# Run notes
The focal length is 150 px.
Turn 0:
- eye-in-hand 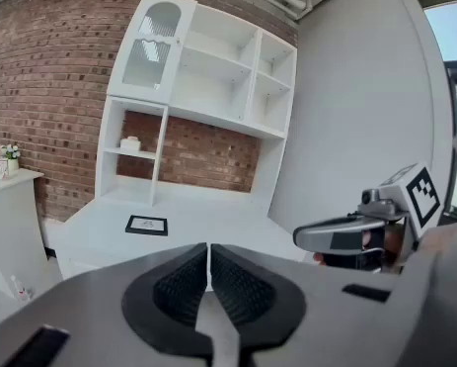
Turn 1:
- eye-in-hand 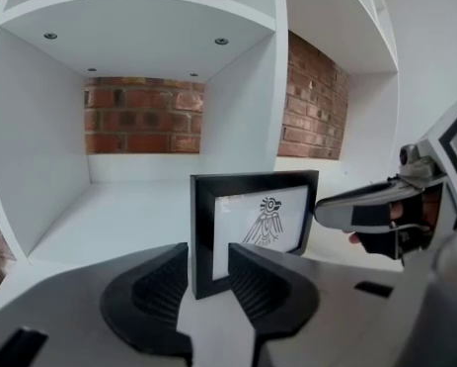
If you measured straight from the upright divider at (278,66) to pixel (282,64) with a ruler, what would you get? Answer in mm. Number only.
5
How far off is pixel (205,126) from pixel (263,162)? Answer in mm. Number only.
193
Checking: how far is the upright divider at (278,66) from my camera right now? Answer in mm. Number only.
110
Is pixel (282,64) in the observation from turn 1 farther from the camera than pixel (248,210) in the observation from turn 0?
no
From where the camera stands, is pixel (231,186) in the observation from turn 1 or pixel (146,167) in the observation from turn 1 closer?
pixel (231,186) in the observation from turn 1
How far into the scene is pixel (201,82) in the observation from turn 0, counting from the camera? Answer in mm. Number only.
844
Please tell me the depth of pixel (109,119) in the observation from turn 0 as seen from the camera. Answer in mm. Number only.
516
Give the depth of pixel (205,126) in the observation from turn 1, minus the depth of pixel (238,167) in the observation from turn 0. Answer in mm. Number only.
-909
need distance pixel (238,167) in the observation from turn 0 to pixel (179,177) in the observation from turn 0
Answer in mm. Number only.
467
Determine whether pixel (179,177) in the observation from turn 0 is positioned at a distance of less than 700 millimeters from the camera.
no
